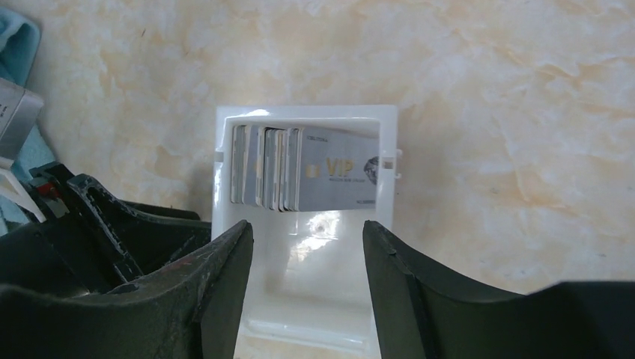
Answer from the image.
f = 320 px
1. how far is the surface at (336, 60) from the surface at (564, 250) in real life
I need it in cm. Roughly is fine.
Just about 23cm.
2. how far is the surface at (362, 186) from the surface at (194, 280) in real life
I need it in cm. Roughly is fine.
Just about 18cm.
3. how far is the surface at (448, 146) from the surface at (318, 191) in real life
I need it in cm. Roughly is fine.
Just about 12cm.
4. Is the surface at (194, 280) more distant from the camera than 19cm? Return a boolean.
false
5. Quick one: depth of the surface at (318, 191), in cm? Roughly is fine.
About 22cm from the camera.
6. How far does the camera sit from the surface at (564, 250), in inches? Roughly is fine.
Estimated at 9in.
